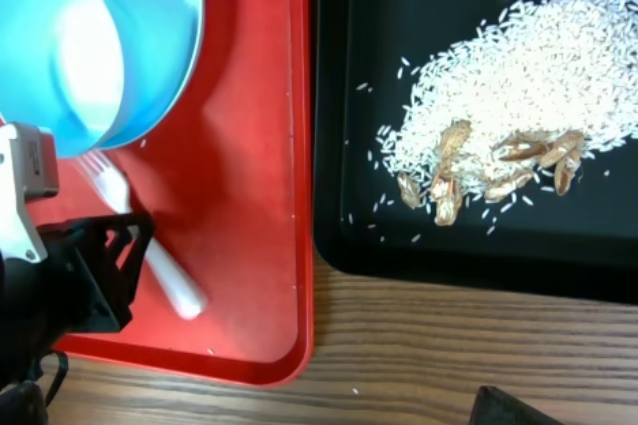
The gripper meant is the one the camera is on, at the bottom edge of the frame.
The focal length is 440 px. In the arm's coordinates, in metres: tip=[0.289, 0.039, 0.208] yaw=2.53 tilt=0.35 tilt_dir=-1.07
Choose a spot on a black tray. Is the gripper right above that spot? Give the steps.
Black tray: pixel (599, 244)
Where the gripper would land: (362, 213)
Gap right in the image ≈ 0.134 m
Gap up in the image ≈ -0.007 m
Image right, in the arm's axes = (cos(yaw), sin(yaw)) = (cos(2.53), sin(2.53)) = (-0.819, 0.574)
Image up, in the arm's axes = (-sin(yaw), cos(yaw)) = (-0.574, -0.819)
Move = gap right · image right + gap up · image up = 0.134 · (-0.819, 0.574) + (-0.007) · (-0.574, -0.819) = (-0.106, 0.083) m
Goal = tip + move = (0.289, 0.039) + (-0.106, 0.083) = (0.183, 0.122) m
Length of the move = √((-0.106)² + 0.083²) = 0.135 m
Lined up (within 0.02 m)? 0.135 ≥ 0.02, so no
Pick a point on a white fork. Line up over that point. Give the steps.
White fork: pixel (105, 177)
Where the gripper would land: (362, 213)
Gap right in the image ≈ -0.200 m
Gap up in the image ≈ 0.015 m
Image right, in the arm's axes = (cos(yaw), sin(yaw)) = (cos(2.53), sin(2.53)) = (-0.819, 0.574)
Image up, in the arm's axes = (-sin(yaw), cos(yaw)) = (-0.574, -0.819)
Move = gap right · image right + gap up · image up = -0.200 · (-0.819, 0.574) + 0.015 · (-0.574, -0.819) = (0.155, -0.127) m
Goal = tip + move = (0.289, 0.039) + (0.155, -0.127) = (0.444, -0.088) m
Length of the move = √(0.155² + (-0.127)²) = 0.200 m
Already lined up (within 0.02 m)? 0.200 ≥ 0.02, so no
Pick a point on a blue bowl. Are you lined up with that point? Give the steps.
Blue bowl: pixel (87, 60)
Where the gripper would land: (362, 213)
Gap right in the image ≈ -0.208 m
Gap up in the image ≈ 0.102 m
Image right, in the arm's axes = (cos(yaw), sin(yaw)) = (cos(2.53), sin(2.53)) = (-0.819, 0.574)
Image up, in the arm's axes = (-sin(yaw), cos(yaw)) = (-0.574, -0.819)
Move = gap right · image right + gap up · image up = -0.208 · (-0.819, 0.574) + 0.102 · (-0.574, -0.819) = (0.112, -0.203) m
Goal = tip + move = (0.289, 0.039) + (0.112, -0.203) = (0.401, -0.164) m
Length of the move = √(0.112² + (-0.203)²) = 0.232 m
Lined up (within 0.02 m)? 0.232 ≥ 0.02, so no
